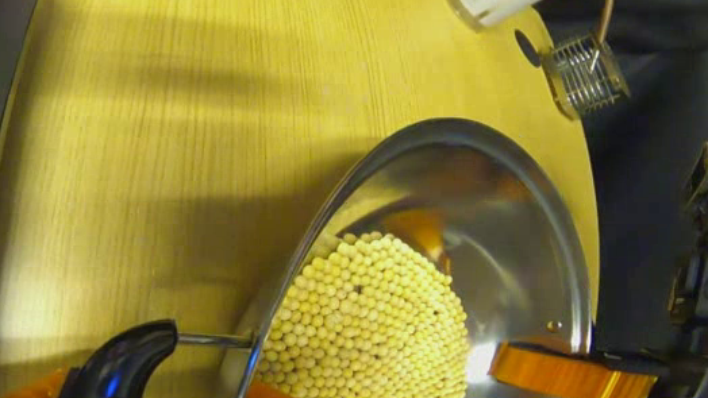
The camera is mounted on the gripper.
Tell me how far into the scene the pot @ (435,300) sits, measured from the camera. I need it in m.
0.250 m
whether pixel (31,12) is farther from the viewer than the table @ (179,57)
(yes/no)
No
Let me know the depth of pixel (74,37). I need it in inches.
6.0 in
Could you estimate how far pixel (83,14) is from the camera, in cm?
15.7 cm
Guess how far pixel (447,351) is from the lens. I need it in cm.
24.9 cm
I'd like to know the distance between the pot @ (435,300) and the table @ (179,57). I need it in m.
0.204 m
